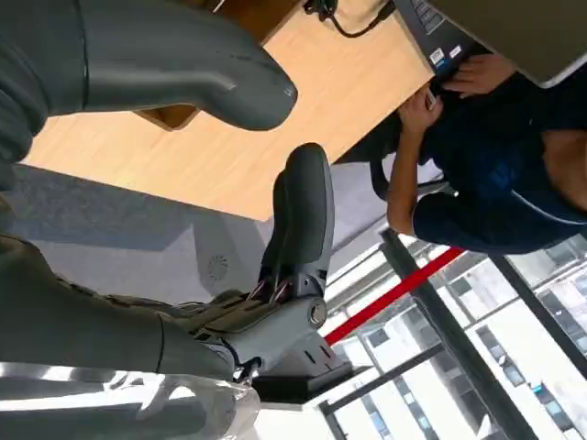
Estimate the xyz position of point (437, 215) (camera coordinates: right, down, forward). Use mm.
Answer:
(286, -8, 789)

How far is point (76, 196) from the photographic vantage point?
1634 mm

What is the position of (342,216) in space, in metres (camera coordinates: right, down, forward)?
(0.340, -0.022, 2.782)

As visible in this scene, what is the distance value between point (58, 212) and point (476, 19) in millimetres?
1807

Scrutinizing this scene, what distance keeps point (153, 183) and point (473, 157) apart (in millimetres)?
554

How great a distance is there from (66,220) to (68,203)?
12.8 cm

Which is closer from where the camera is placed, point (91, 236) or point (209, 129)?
point (209, 129)

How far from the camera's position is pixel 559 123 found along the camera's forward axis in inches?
24.95

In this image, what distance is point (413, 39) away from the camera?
1.524 feet

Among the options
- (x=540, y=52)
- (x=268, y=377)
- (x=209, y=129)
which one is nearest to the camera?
(x=540, y=52)

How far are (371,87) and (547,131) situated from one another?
0.335 m

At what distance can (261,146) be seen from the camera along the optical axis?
1.683 ft

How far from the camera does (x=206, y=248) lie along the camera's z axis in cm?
149.7

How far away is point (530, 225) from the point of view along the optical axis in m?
0.670

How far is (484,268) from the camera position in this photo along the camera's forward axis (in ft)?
10.134

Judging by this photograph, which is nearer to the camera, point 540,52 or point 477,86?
point 540,52

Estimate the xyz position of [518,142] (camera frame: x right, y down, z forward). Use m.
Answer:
(0.379, -0.131, 0.669)

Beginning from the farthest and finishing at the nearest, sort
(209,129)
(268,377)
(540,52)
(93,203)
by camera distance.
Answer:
(93,203), (268,377), (209,129), (540,52)

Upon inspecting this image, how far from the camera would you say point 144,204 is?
1884 millimetres

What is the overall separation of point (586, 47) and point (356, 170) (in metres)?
2.158

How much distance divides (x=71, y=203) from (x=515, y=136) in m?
1.639

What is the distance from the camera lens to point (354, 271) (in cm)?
353.4

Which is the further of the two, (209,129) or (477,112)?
(477,112)
